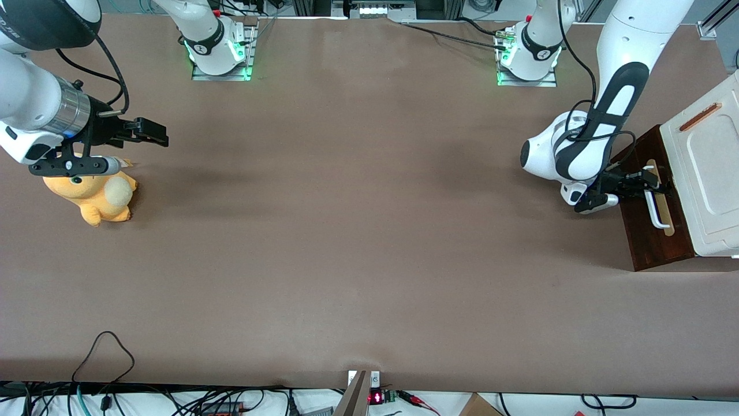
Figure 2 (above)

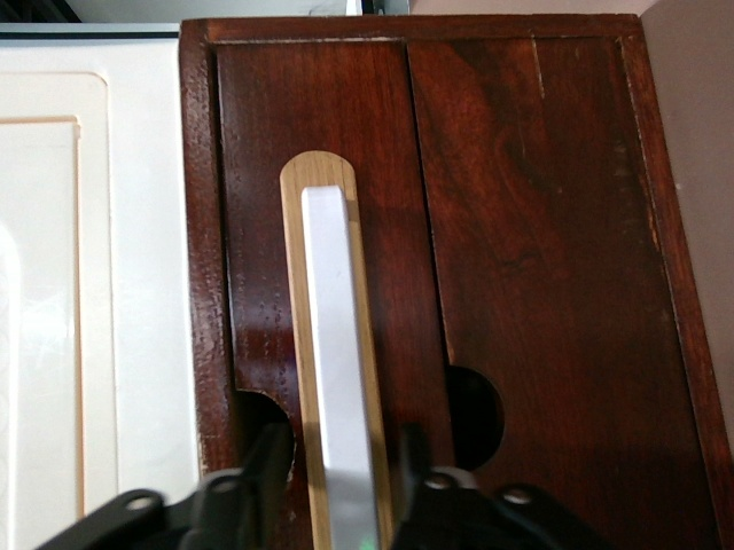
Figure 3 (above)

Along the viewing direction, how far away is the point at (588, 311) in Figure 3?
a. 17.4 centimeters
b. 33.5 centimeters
a. 17.4 centimeters
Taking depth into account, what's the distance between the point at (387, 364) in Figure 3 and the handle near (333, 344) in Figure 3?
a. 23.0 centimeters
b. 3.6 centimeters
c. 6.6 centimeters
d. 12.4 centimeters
b. 3.6 centimeters
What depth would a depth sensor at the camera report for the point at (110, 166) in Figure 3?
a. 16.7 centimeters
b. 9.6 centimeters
a. 16.7 centimeters
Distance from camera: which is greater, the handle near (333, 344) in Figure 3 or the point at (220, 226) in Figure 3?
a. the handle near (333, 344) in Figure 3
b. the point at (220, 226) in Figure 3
b. the point at (220, 226) in Figure 3
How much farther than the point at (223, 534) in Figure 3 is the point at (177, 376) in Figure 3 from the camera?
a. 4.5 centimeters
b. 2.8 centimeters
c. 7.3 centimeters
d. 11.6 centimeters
c. 7.3 centimeters
